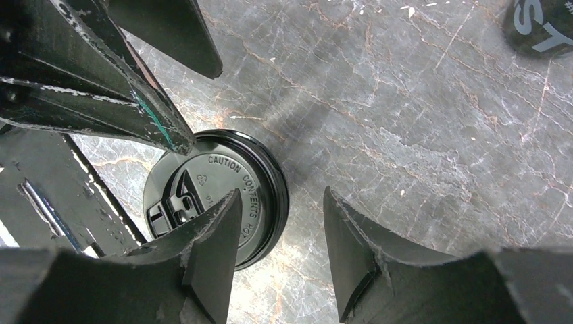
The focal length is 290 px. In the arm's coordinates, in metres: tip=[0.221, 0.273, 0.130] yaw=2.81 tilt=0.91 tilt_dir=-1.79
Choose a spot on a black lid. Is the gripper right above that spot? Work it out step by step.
Black lid: pixel (230, 163)
Going straight down, the gripper lands at: (288, 191)
Gap right in the picture ≈ -0.032 m
Gap up in the picture ≈ 0.016 m
Picture right, in the arm's axes = (cos(yaw), sin(yaw)) = (cos(2.81), sin(2.81)) = (-0.946, 0.326)
Picture up, in the arm's axes = (-sin(yaw), cos(yaw)) = (-0.326, -0.946)
Move = gap right × picture right + gap up × picture up = -0.032 × (-0.946, 0.326) + 0.016 × (-0.326, -0.946) = (0.025, -0.026) m
Target = tip + move = (0.221, 0.273) + (0.025, -0.026) = (0.246, 0.247) m
Distance to move = √(0.025² + (-0.026)²) = 0.036 m
Lined up (within 0.02 m)? 0.036 ≥ 0.02, so no
